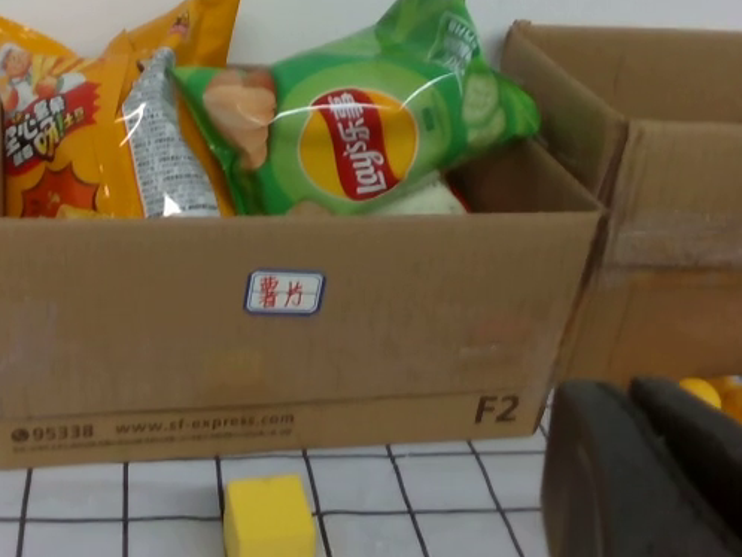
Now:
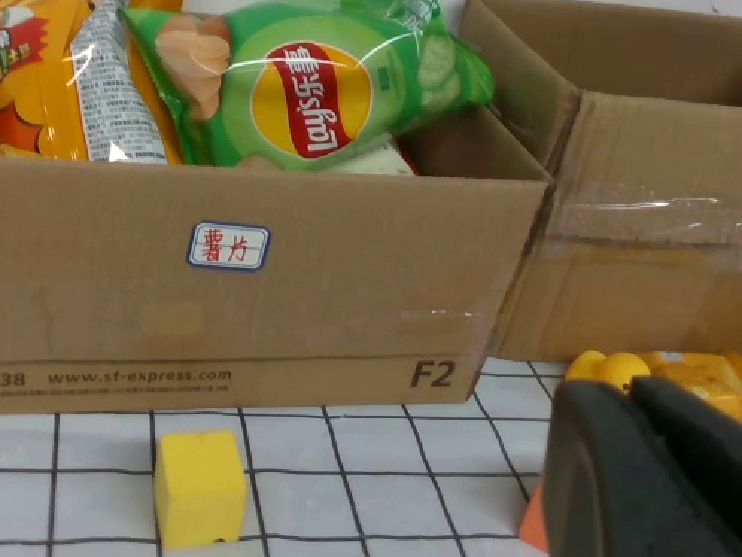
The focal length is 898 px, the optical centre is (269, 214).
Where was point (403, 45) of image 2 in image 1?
[445, 85]
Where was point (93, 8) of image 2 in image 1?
[141, 69]
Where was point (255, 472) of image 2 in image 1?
[323, 515]
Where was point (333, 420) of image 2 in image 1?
[398, 459]
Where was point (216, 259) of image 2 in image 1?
[273, 306]
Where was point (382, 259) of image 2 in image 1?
[437, 297]
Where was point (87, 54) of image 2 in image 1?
[138, 113]
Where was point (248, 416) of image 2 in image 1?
[312, 458]
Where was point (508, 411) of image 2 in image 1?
hidden
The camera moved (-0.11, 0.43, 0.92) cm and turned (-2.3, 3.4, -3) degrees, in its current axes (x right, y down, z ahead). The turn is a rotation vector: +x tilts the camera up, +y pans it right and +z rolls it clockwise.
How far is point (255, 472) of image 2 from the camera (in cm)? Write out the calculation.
Same point in image 1: (323, 515)
Lens distortion: small
Without the rotation = (323, 515) rotated by (2.3, -3.4, 3) degrees = (255, 476)
Parallax in y = 476 - 472 = 4 px, too small to triangulate
Depth by eye ~ 44.8 cm
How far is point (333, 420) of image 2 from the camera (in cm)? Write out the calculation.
Same point in image 1: (398, 459)
Lens distortion: small
Without the rotation = (398, 459) rotated by (2.3, -3.4, 3) degrees = (331, 424)
Parallax in y = 424 - 420 = 4 px, too small to triangulate
Depth by eye ~ 49.1 cm
